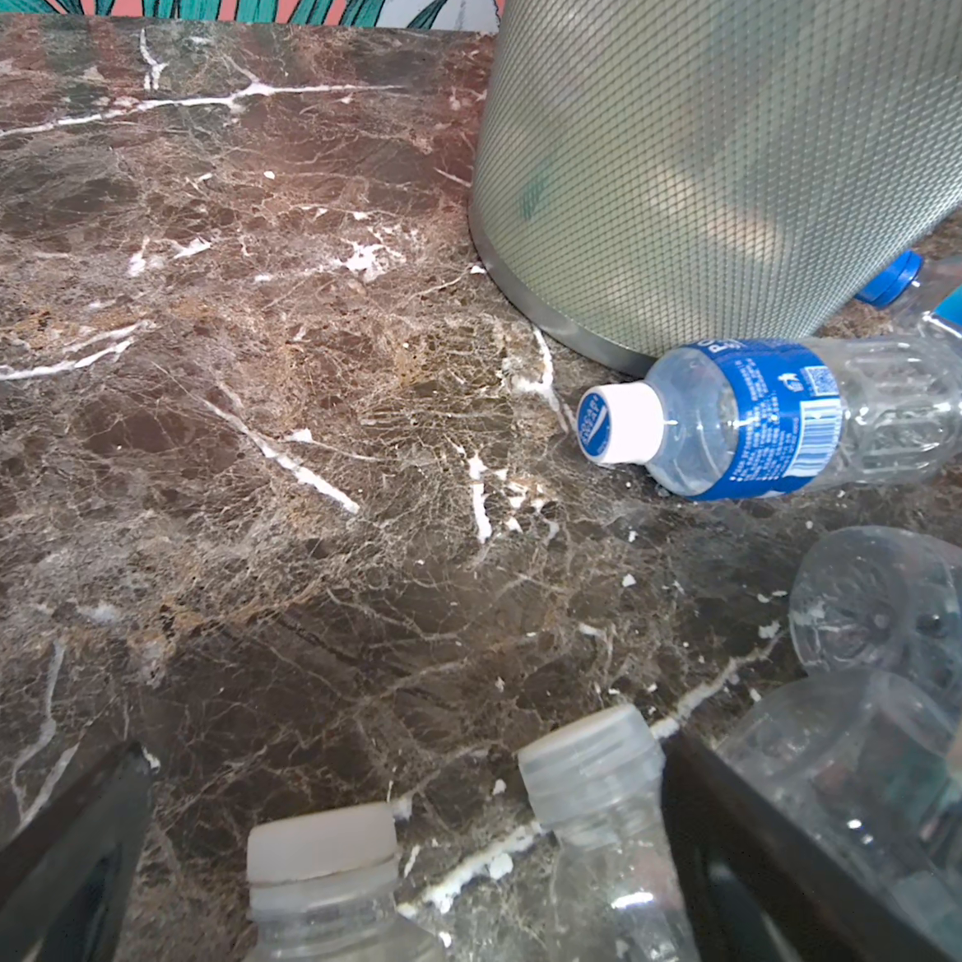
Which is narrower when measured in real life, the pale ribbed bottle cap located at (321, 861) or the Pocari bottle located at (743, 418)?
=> the pale ribbed bottle cap
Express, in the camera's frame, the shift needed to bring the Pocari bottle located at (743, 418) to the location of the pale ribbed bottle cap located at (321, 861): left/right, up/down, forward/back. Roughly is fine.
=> left: 15 centimetres, down: 11 centimetres and back: 7 centimetres
